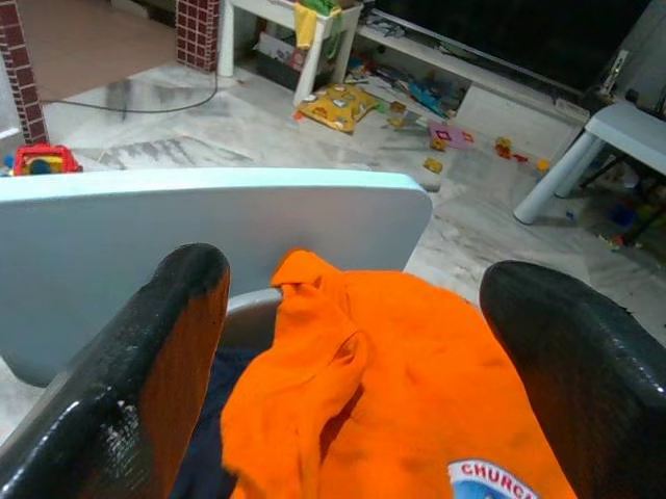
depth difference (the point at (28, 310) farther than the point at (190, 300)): 222 mm
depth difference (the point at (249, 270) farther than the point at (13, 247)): 97 mm
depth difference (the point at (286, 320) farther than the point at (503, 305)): 204 mm
